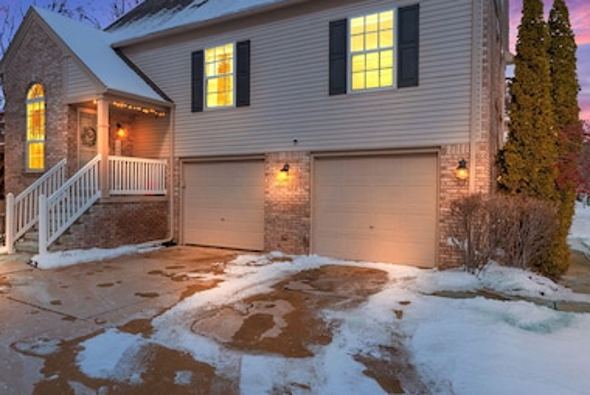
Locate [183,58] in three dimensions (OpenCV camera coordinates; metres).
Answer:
(-2.95, -3.64, 11.06)

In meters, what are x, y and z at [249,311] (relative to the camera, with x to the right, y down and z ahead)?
(-0.60, 1.42, 5.42)

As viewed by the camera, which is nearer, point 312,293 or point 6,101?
point 312,293

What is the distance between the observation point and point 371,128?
30.2 feet

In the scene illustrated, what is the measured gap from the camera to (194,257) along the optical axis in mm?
9358

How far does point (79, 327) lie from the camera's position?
4503 millimetres

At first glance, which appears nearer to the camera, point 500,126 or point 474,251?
point 474,251

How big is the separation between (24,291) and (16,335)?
78.0 inches

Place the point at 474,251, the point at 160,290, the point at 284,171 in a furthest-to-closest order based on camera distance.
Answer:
the point at 284,171 > the point at 474,251 > the point at 160,290

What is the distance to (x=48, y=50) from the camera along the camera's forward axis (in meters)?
10.3

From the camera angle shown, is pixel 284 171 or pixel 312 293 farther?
pixel 284 171

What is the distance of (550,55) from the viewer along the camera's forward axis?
35.0ft

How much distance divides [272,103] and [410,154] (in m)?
3.21

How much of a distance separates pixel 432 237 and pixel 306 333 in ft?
16.1

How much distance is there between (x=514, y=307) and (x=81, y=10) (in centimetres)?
2335

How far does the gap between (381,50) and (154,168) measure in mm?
6076

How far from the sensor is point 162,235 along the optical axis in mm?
11085

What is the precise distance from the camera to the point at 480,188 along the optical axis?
8523 mm

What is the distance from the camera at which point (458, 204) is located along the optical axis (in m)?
7.98

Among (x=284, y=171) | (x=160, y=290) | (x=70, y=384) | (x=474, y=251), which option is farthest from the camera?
(x=284, y=171)

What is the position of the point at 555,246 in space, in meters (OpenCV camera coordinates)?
(4.27, 0.82, 8.24)

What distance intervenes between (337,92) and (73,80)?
6.31m

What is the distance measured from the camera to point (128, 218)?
10.1 metres
